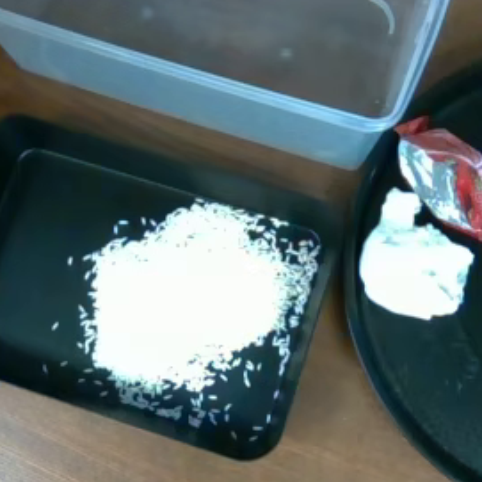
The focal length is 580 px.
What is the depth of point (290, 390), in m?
0.41
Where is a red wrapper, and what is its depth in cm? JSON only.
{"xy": [447, 169], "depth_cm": 40.8}
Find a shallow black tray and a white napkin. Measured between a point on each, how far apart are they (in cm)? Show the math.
Shallow black tray: pixel (59, 184), depth ≈ 44.9 cm
White napkin: pixel (415, 265), depth ≈ 40.2 cm
Difference in the image plane ≈ 27.1 cm
Depth difference = 44.9 - 40.2 = 4.7 cm
Straight-line distance = √(difference in the image plane² + depth difference²) = √(27.1² + 4.7²) = 27.5 cm
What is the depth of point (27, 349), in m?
0.43
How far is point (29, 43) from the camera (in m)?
0.41
